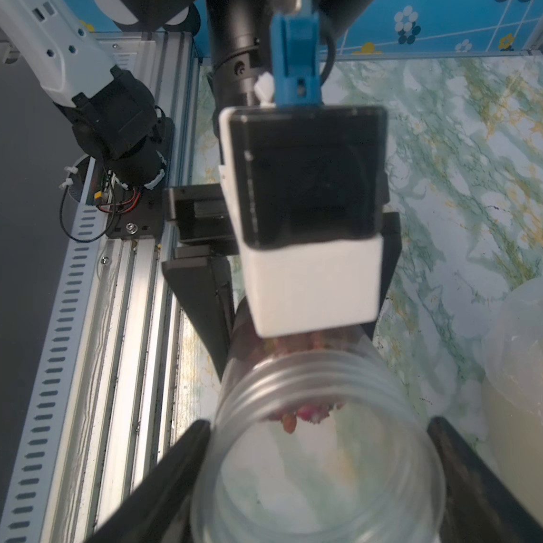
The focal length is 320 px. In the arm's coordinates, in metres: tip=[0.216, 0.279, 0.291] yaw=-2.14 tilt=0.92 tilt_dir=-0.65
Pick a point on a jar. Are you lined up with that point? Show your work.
Jar: pixel (321, 468)
Going straight down, the gripper lands at: (311, 436)
Offset right in the picture ≈ 0.002 m
Offset up in the picture ≈ -0.007 m
Picture right, in the arm's axes = (cos(yaw), sin(yaw)) = (cos(-2.14), sin(-2.14)) = (-0.539, -0.842)
Picture up, in the arm's axes = (-sin(yaw), cos(yaw)) = (0.842, -0.539)
Move = offset right × picture right + offset up × picture up = 0.002 × (-0.539, -0.842) + (-0.007) × (0.842, -0.539) = (-0.007, 0.002) m
Goal = tip + move = (0.216, 0.279) + (-0.007, 0.002) = (0.209, 0.281) m
Length of the move = √((-0.007)² + 0.002²) = 0.007 m
Lined up (within 0.02 m)? 0.007 < 0.02, so yes
